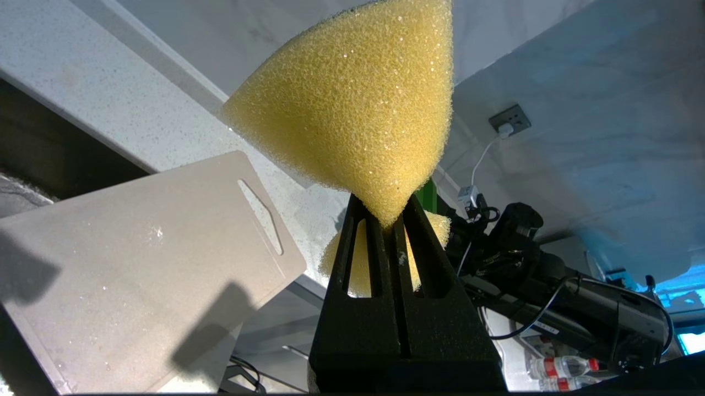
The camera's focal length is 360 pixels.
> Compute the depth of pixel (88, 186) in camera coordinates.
around 55.0 cm
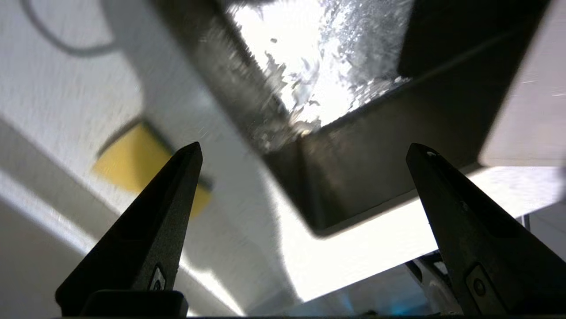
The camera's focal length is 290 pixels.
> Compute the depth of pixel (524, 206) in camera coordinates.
around 33.9 cm
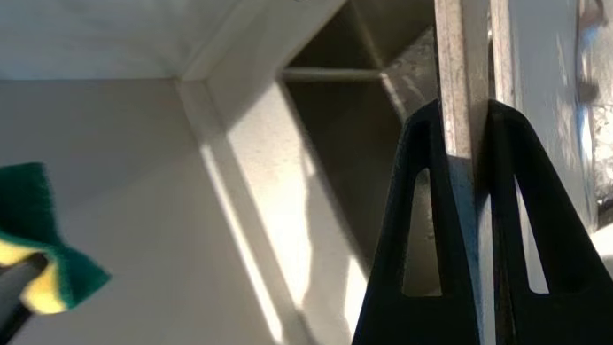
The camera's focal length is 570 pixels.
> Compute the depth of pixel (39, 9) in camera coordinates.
around 75.1 cm
